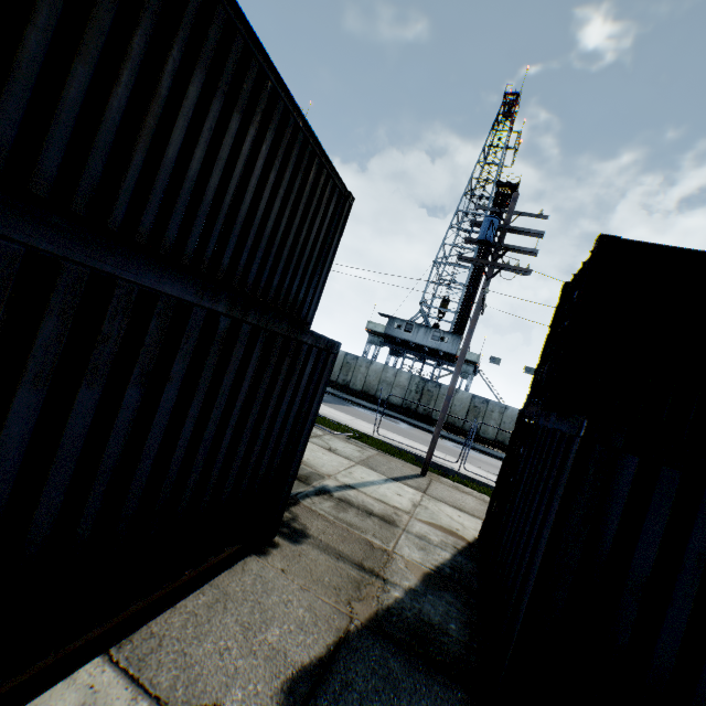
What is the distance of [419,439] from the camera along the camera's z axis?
20.2 metres

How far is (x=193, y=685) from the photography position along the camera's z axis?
2768 mm

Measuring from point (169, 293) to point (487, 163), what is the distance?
43.4 m

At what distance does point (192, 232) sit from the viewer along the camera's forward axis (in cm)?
412

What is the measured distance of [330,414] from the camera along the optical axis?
56.9 ft

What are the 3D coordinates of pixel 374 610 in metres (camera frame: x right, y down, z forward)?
(0.26, 3.16, 4.33)

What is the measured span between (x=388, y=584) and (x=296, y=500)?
7.65 ft

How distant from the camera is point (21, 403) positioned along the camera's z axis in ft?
5.98

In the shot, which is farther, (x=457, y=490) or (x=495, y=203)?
(x=495, y=203)

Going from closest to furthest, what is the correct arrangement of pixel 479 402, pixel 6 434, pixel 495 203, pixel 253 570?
pixel 6 434
pixel 253 570
pixel 479 402
pixel 495 203

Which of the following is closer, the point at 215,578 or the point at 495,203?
the point at 215,578

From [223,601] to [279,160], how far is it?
18.2 ft

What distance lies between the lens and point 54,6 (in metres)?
2.54

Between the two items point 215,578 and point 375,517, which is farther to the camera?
point 375,517

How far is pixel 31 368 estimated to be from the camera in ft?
5.96

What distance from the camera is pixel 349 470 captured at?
949 centimetres

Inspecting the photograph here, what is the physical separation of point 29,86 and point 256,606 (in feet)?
16.3

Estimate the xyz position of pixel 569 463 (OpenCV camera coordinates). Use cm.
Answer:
(193, 99, 314)

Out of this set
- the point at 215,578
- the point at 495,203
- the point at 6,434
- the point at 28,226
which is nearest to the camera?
the point at 28,226

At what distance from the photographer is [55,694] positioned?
2.41 meters

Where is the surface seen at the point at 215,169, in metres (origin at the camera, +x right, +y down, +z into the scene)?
(-1.62, -2.16, 4.15)

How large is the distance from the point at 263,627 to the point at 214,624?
0.48 m

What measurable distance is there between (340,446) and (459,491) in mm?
4041
